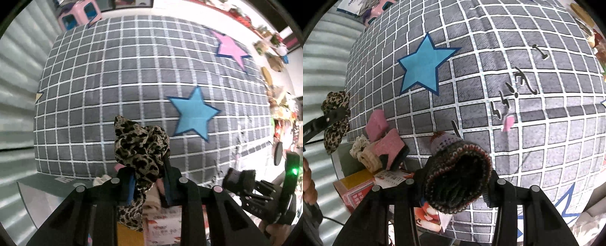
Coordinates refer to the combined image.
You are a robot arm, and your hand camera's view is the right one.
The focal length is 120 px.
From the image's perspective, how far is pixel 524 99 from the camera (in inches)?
5.30

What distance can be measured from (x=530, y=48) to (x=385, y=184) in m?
0.325

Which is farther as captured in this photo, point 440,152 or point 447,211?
point 440,152

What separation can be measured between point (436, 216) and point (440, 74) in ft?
0.704

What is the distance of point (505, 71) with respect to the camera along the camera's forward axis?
138 mm

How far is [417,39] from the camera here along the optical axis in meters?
0.173

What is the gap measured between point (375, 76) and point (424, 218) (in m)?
0.324

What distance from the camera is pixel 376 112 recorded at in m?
0.202

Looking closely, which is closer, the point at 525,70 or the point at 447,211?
the point at 447,211

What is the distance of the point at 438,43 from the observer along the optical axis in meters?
0.163

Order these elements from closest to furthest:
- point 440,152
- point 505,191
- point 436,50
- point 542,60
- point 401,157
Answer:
point 505,191, point 440,152, point 542,60, point 436,50, point 401,157

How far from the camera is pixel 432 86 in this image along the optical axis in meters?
0.177

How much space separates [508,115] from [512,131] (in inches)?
0.91

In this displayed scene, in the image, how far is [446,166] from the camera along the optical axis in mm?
73

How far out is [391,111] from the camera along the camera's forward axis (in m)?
0.212

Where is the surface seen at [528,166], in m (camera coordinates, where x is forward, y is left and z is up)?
(0.144, -0.109, -0.056)

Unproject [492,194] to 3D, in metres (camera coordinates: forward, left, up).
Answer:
(0.069, -0.025, -0.046)
